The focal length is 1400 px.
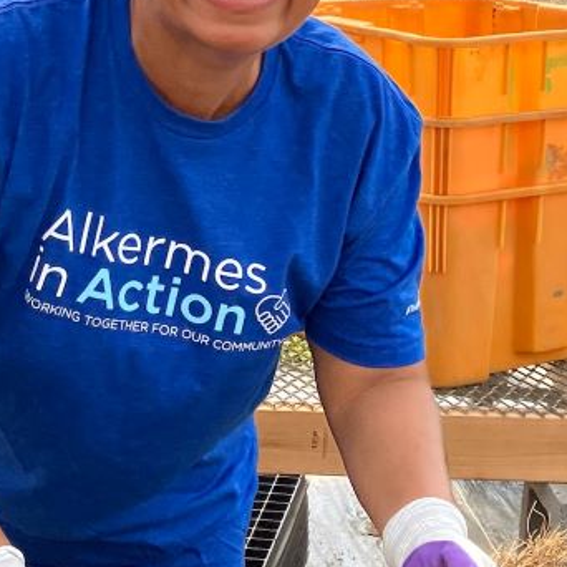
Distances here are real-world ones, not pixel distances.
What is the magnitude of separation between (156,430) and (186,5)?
1.57ft

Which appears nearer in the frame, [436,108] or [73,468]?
[73,468]

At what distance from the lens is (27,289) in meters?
1.47

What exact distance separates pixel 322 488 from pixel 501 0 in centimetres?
149

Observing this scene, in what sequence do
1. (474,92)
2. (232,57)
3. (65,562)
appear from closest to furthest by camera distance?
(232,57) < (65,562) < (474,92)

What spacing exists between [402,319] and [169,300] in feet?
1.01

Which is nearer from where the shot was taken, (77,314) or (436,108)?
(77,314)

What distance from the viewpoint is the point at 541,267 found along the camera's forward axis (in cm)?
299

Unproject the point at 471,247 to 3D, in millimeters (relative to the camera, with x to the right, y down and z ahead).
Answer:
(386, -73, 2878)

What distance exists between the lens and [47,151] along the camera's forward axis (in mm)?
1436

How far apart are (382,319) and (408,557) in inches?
11.4

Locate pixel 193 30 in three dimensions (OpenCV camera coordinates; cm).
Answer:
(-9, -25, 139)

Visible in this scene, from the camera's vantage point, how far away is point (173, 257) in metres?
1.49

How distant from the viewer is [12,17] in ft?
4.74

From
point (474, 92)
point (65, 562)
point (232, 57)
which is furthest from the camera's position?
point (474, 92)

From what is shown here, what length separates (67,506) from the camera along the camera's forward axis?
1644 mm

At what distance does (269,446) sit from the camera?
2884 millimetres

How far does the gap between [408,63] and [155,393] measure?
1410 mm

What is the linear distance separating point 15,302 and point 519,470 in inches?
64.5

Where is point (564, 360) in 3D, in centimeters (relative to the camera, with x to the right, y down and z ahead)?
(63, 17, 318)

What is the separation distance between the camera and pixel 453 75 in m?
2.71

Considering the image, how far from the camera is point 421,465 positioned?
160 cm

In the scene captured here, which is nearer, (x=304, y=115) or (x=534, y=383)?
(x=304, y=115)
